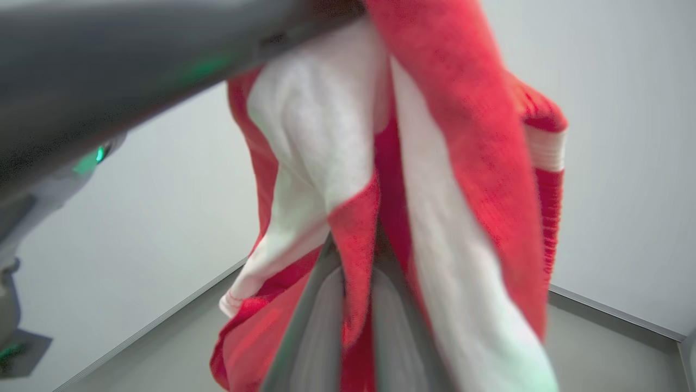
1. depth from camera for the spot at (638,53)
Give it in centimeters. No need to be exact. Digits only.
37
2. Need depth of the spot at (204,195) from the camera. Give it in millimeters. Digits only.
575
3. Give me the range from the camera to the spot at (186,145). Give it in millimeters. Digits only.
514
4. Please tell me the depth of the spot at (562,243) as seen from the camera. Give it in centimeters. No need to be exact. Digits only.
54
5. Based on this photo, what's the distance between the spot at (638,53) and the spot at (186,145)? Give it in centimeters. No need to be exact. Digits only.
76
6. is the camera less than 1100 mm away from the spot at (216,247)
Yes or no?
Yes.
